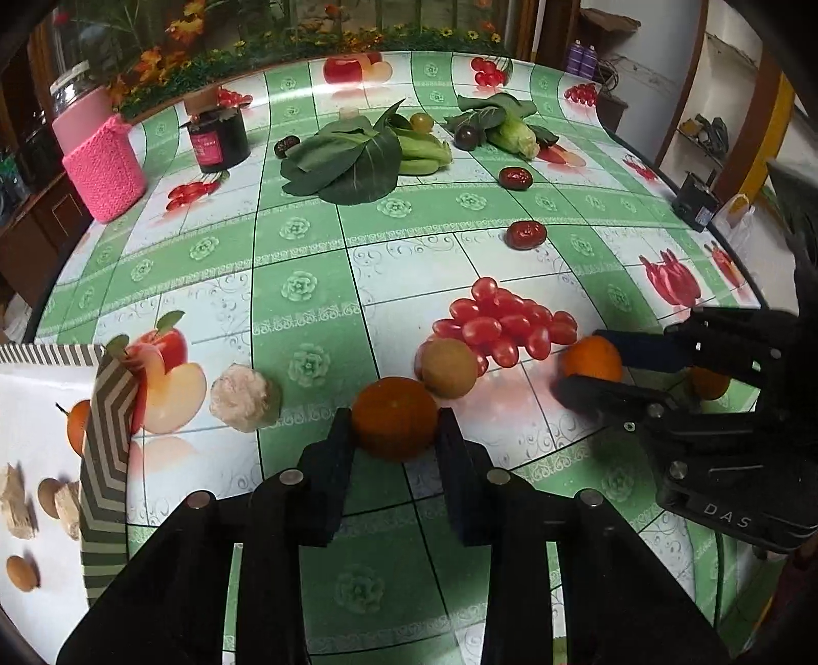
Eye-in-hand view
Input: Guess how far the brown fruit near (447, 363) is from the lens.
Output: 4.8 inches
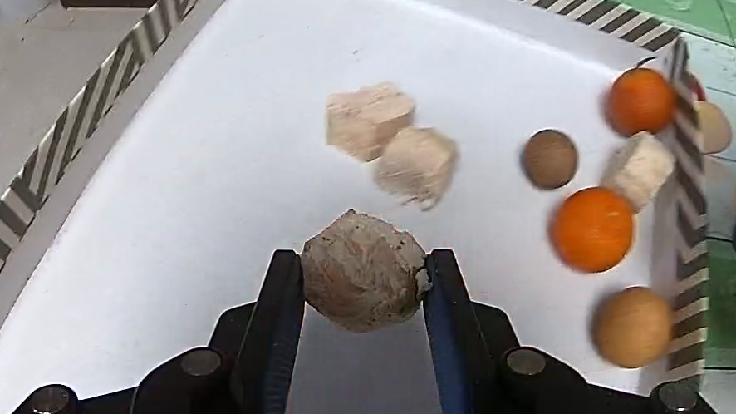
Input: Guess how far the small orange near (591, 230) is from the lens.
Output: 6.3 inches
